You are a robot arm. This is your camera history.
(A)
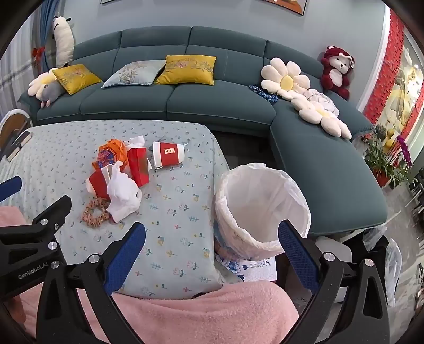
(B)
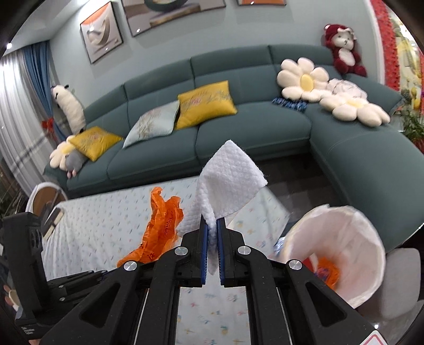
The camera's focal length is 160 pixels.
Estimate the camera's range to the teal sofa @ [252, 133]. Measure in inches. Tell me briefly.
The scene depth at the teal sofa @ [252, 133] is 34.0 inches.
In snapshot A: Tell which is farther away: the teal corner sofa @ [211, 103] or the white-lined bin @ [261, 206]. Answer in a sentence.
Between the teal corner sofa @ [211, 103] and the white-lined bin @ [261, 206], the one lying at greater depth is the teal corner sofa.
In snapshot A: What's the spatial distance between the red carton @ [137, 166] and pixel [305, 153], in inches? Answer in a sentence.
Measured point to point, the red carton @ [137, 166] and pixel [305, 153] are 27.6 inches apart.
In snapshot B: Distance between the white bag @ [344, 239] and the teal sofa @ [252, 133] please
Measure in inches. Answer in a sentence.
A string stretched from the white bag @ [344, 239] to the teal sofa @ [252, 133] would measure 27.6 inches.
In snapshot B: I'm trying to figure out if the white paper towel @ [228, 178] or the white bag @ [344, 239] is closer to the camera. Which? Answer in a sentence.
When the white paper towel @ [228, 178] and the white bag @ [344, 239] are compared by distance to the camera, the closer is the white paper towel.
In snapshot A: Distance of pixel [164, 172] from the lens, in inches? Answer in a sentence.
From where the picture was taken, pixel [164, 172] is about 17.2 inches away.
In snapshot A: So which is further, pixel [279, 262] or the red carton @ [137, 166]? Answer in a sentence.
When pixel [279, 262] and the red carton @ [137, 166] are compared by camera distance, the farther is pixel [279, 262].
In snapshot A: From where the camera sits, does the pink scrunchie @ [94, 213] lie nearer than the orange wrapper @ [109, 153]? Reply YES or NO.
YES
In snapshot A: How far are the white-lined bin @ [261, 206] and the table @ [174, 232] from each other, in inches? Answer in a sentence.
Between the white-lined bin @ [261, 206] and the table @ [174, 232], the distance is 13.0 inches.
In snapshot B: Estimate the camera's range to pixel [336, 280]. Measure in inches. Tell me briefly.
Pixel [336, 280] sits 12.0 inches from the camera.
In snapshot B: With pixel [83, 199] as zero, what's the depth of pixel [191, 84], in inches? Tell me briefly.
The range offset of pixel [191, 84] beyond pixel [83, 199] is 22.9 inches.
